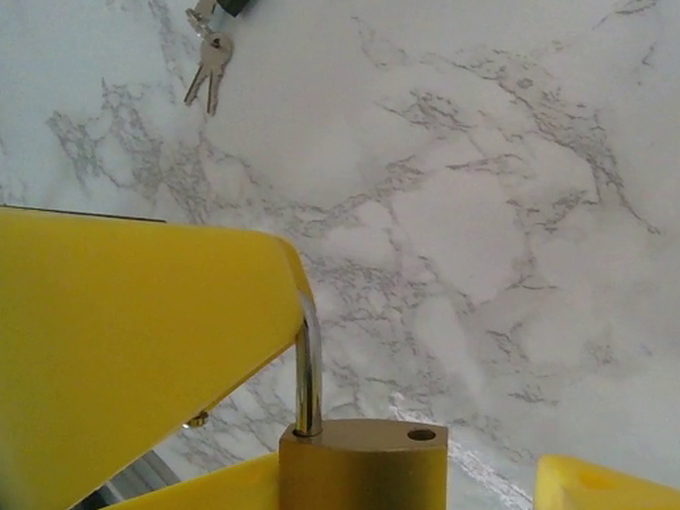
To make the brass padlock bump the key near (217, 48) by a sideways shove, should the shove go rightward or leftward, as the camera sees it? Leftward
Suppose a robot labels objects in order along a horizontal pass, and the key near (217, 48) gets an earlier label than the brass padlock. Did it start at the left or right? Left
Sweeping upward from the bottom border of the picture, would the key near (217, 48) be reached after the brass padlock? Yes
